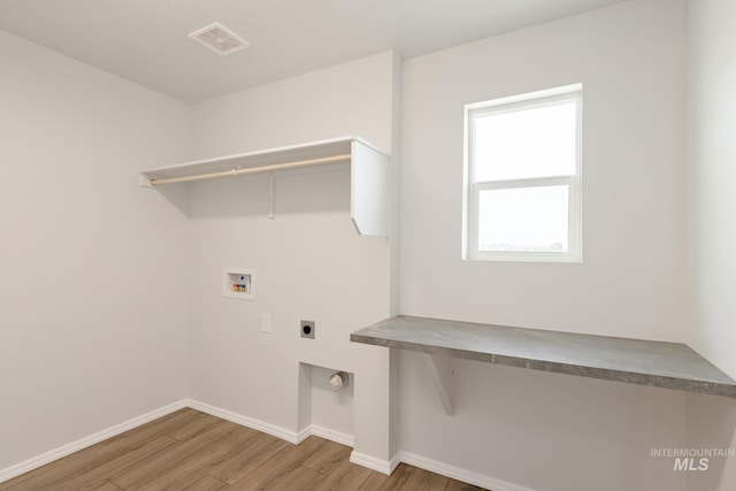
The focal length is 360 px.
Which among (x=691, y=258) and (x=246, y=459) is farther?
(x=246, y=459)

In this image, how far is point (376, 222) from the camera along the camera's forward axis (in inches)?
79.1

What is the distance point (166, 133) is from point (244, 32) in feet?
4.29

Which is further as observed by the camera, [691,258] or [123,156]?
[123,156]

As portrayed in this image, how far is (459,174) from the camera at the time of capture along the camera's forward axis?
6.86 ft

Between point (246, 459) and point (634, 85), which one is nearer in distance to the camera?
point (634, 85)

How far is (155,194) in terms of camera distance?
111 inches

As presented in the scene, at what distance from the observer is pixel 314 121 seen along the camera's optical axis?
2441 mm

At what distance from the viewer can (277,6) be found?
1.78 meters

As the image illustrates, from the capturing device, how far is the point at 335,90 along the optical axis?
236 cm

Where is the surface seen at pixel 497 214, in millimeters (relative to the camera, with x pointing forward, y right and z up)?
(2111, 754, 181)

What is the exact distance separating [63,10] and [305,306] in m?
2.05

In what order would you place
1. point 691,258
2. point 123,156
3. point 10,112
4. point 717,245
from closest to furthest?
point 717,245 → point 691,258 → point 10,112 → point 123,156

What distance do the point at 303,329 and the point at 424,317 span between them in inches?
33.5

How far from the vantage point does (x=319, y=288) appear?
2.41 metres

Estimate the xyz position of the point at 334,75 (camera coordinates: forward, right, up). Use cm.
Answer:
(236, -22, 111)

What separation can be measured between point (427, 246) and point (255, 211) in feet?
4.35

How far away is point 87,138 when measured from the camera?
242cm

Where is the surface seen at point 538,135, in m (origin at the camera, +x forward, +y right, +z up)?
(2.02, 0.95, 0.61)

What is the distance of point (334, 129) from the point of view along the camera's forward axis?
2361 millimetres

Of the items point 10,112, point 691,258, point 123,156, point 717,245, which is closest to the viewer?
point 717,245

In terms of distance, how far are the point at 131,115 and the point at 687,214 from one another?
11.2 ft

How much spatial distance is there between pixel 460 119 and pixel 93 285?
103 inches
